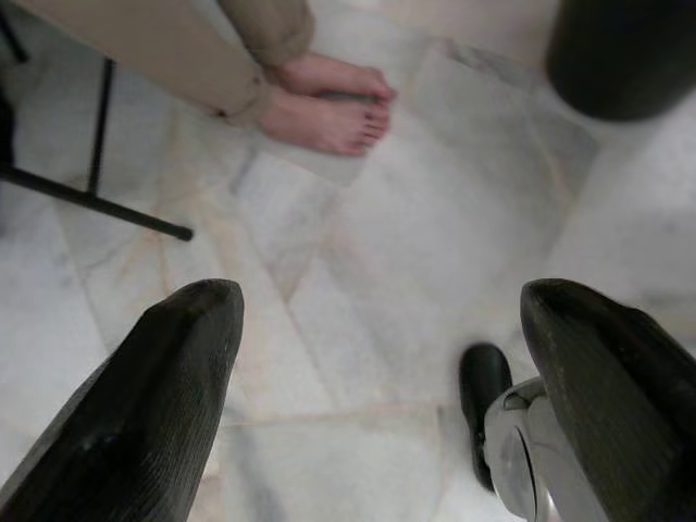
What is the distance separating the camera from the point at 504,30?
0.790 meters

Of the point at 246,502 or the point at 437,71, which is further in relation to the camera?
the point at 437,71

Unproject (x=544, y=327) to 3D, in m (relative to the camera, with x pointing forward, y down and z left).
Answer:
(0.091, 0.014, -0.040)

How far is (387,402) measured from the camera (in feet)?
2.147

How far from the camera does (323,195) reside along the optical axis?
75.0cm

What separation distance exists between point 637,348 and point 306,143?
0.738 metres

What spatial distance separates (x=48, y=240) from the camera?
0.865 metres

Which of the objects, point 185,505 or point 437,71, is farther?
point 437,71

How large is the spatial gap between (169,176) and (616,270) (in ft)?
2.527

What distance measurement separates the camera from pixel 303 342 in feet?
2.290

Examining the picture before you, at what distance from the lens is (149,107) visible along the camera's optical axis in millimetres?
875

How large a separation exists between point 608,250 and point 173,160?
0.759m

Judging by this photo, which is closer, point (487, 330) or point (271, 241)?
point (487, 330)

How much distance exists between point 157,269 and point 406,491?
554 mm

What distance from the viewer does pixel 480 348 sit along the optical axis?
62.7 cm

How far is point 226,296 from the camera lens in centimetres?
9.2

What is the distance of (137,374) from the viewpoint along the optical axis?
0.201ft

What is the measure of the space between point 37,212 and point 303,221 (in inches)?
22.17

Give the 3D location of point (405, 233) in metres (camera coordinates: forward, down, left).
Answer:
(0.706, -0.043, -0.087)

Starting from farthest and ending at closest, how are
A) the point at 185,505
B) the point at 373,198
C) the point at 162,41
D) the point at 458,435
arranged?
the point at 373,198 > the point at 458,435 > the point at 162,41 > the point at 185,505

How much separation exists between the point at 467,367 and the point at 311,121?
457 millimetres

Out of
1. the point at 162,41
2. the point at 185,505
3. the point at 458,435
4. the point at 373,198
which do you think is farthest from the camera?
the point at 373,198

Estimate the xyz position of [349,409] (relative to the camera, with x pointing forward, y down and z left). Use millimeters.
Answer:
(663, 224, 1)
